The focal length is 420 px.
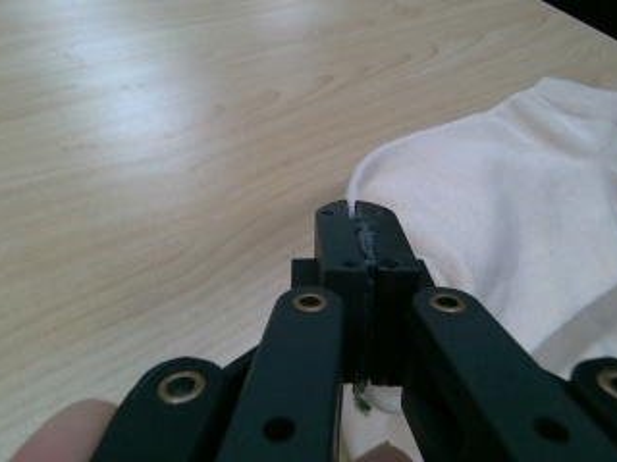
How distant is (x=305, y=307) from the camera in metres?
0.08

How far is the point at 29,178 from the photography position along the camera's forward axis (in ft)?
0.71

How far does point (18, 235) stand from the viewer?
19.5 centimetres

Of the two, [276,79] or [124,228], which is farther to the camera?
[276,79]

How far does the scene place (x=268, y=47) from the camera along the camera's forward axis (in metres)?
0.33

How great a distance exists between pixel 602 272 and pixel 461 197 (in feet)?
0.18

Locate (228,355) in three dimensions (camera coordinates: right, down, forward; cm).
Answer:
(-3.3, 5.2, 17.4)

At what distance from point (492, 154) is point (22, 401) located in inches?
7.55

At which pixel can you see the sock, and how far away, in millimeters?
(527, 220), 137 millimeters

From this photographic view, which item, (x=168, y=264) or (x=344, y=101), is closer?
(x=168, y=264)

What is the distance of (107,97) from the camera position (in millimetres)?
266

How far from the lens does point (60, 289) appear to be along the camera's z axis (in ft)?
0.59

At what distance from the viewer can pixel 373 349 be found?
8.5 centimetres

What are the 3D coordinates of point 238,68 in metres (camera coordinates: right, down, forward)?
(-0.052, -0.119, 0.306)

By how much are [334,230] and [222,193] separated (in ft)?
0.47

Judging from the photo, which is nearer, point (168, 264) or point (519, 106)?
point (519, 106)

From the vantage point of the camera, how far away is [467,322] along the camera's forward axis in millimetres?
69

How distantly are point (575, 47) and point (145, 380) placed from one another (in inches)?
19.66
